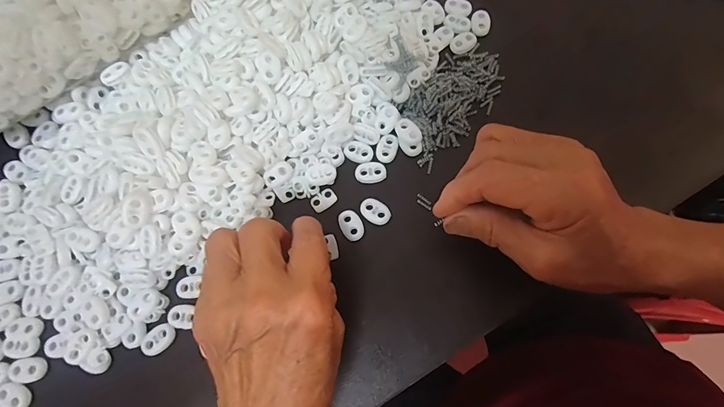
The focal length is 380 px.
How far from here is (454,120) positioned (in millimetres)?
284

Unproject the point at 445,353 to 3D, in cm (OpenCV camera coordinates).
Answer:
(5.5, 9.9, 24.2)

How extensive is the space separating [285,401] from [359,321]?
8.4cm

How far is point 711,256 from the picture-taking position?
192mm

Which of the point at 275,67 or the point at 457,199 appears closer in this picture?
the point at 457,199

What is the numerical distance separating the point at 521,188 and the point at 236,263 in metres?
0.147

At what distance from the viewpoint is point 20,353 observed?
259 millimetres

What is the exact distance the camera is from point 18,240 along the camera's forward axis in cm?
27.7

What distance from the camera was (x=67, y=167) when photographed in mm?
278

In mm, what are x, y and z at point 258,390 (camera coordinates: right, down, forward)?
(-49, 88, 179)

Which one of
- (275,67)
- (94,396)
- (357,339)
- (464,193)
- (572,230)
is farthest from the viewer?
(94,396)

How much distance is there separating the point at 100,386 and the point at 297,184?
15.49 inches

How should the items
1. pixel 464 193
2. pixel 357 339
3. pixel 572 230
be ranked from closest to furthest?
pixel 572 230 < pixel 464 193 < pixel 357 339

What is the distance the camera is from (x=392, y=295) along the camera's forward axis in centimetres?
25.8

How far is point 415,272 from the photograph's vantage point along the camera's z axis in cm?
26.0

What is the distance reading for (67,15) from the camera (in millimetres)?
274

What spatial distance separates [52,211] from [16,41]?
0.114 metres

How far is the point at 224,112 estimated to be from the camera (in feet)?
0.882

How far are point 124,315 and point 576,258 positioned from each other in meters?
0.277

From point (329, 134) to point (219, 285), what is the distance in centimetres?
13.3

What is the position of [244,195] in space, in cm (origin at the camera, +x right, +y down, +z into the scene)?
(-8.0, -0.5, 26.3)

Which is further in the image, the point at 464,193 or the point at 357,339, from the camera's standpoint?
the point at 357,339

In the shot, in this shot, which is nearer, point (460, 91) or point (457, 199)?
point (457, 199)
